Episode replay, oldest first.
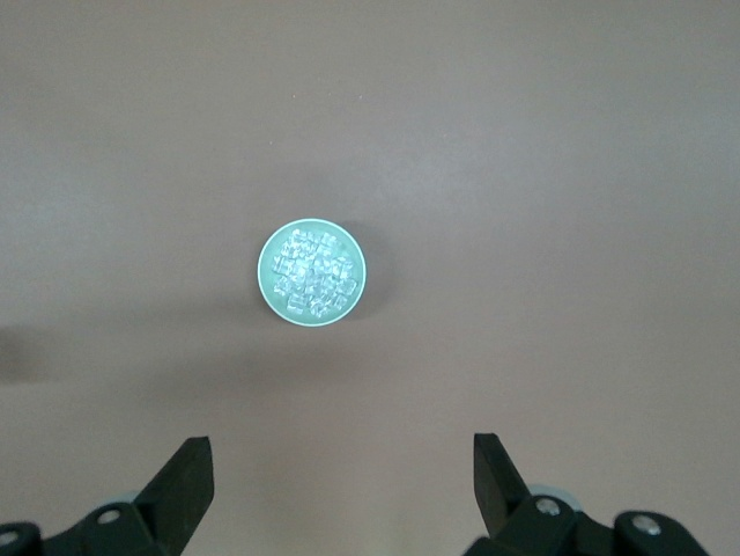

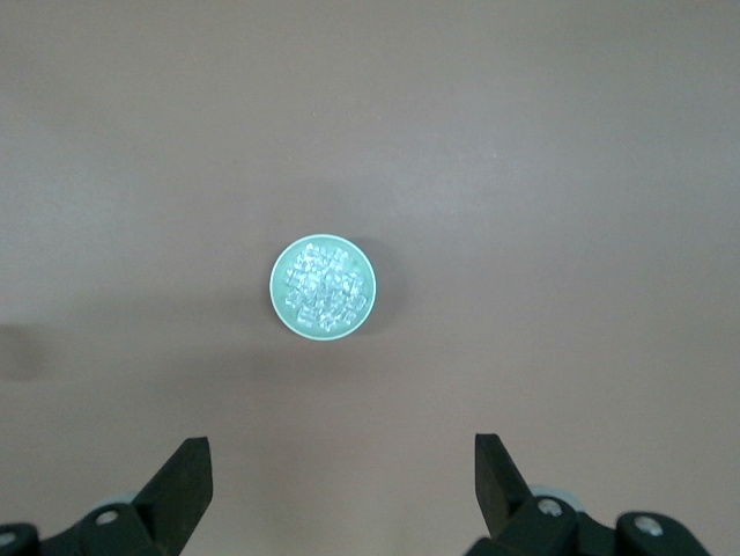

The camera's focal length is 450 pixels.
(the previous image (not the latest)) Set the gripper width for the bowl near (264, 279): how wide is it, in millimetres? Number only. 136
